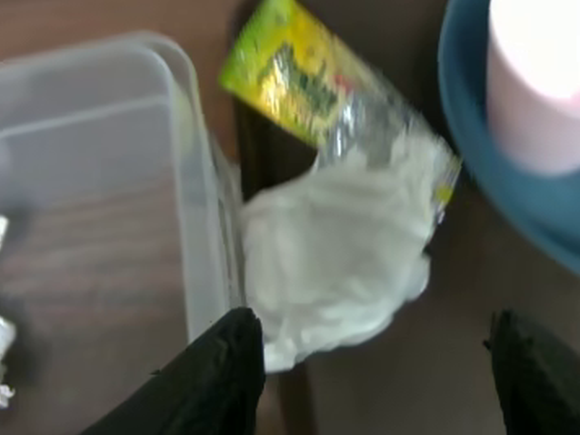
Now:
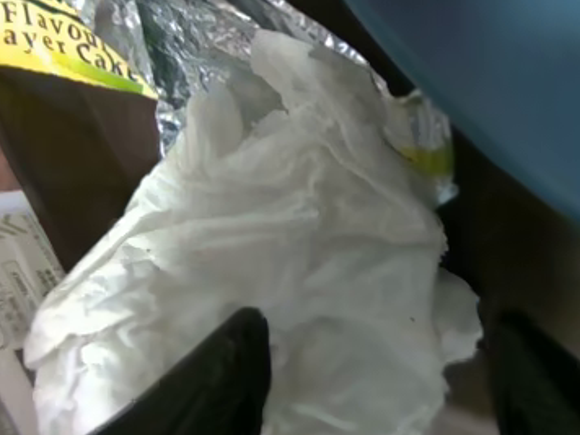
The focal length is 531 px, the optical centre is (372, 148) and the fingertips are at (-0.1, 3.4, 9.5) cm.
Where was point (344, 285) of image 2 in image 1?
[388, 240]
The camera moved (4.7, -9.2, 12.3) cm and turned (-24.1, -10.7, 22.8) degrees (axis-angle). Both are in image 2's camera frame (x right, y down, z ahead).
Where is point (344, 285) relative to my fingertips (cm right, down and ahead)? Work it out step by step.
Same point in image 1: (388, 240)
Lens distortion: small
Corrected for the turn = (388, 240) rotated by (24.1, 10.7, -22.8) degrees = (480, -17)
Disparity in y = -17 - 285 = -302 px
Pixels from centre = -17 - 148 = -165 px
Depth = (focal length × move down - pixels from centre × move ahead) / disparity = (531 × (-9.2) - (-165) × 12.3) / (-302) = (-4885.2 - (-2029.5)) / (-302) = -2855.7 / (-302) = 9.5 cm
Right of the camera = (x - centre x) × depth / focal length = (344 - 372) × 9.5 / 531 = -0.5 cm
Down from the camera = (y - centre y) × depth / focal length = (285 - 148) × 9.5 / 531 = 2.5 cm
Offset = (right, down, depth) - fingertips = (-0.5, 2.5, 9.5) - (-0.1, 3.4, 9.5) = (-0.4, -0.9, 0.0) cm
Is that point where the fingertips would close? yes
